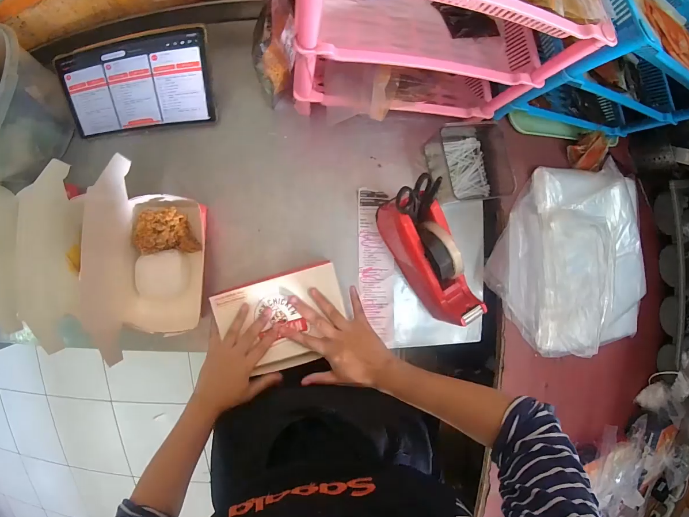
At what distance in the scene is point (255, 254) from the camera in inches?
21.08

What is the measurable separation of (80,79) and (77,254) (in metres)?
0.272

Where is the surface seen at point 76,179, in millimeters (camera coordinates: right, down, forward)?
(-443, -144, 460)

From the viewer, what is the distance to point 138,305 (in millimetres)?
463

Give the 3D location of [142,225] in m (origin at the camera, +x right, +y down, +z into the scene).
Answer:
(-0.288, -0.052, 0.451)

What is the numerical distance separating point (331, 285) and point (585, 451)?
2.176 ft

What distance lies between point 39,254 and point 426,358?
3.692ft

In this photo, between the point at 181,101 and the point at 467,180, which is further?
the point at 467,180

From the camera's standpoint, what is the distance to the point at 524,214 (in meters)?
0.542

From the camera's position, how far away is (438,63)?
0.355 metres

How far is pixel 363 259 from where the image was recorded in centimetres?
54.5

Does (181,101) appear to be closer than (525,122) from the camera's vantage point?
Yes

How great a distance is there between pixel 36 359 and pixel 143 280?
135.1 cm

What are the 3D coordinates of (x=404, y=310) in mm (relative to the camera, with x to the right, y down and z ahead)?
(108, 91, 624)

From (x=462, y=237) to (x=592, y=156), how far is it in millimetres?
315

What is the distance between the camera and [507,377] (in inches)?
22.19

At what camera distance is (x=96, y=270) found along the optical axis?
0.407m

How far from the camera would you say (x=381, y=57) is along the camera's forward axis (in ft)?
1.130

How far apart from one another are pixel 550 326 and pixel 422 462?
33.8 cm

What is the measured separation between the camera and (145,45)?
0.370 m
